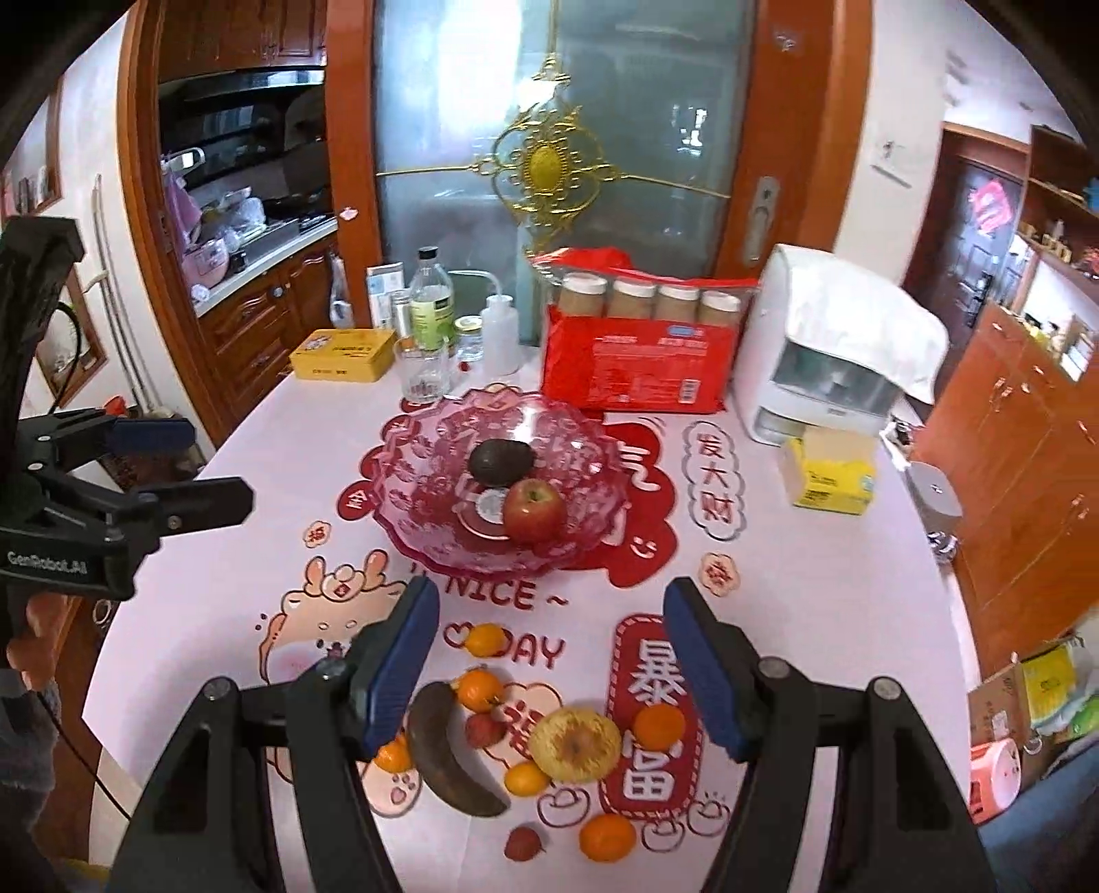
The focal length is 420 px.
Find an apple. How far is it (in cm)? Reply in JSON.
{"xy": [534, 510], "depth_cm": 41.0}
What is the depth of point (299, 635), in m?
0.353
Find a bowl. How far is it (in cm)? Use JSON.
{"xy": [413, 495], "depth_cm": 44.9}
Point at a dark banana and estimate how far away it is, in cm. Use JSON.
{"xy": [447, 753], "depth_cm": 26.8}
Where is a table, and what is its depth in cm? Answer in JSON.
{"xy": [825, 584], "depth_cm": 42.4}
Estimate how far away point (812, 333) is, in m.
0.419
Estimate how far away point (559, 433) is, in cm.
51.6
